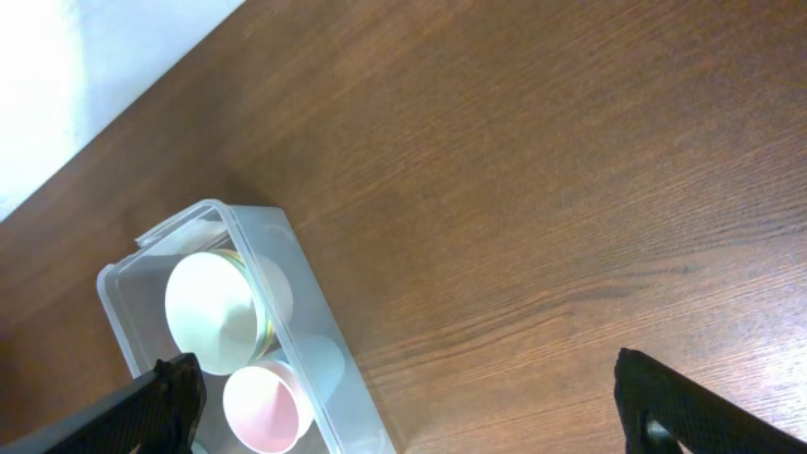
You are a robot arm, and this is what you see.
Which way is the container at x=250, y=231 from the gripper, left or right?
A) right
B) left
B)
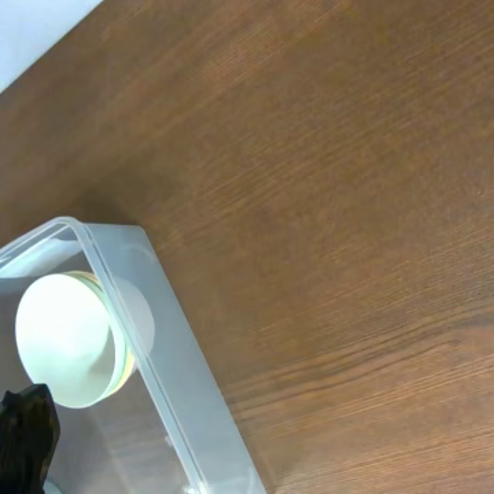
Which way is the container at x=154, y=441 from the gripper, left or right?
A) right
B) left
B)
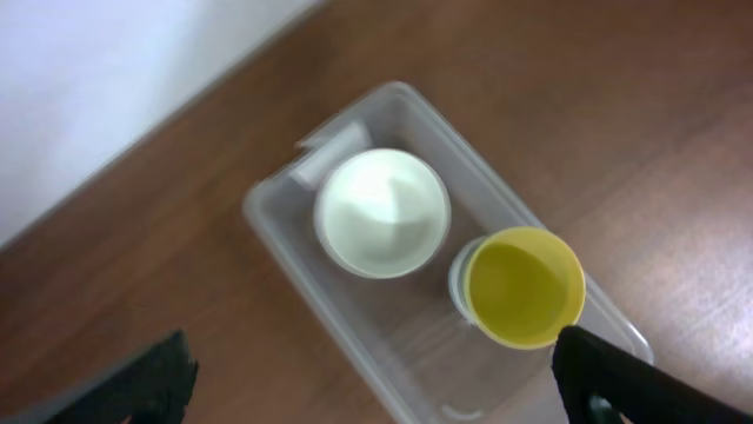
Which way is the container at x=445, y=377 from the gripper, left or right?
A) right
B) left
A)
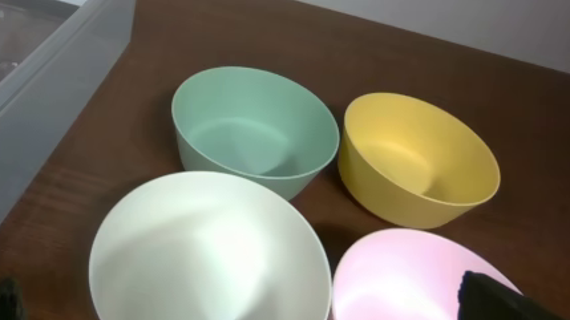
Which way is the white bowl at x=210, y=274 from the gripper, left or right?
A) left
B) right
A)
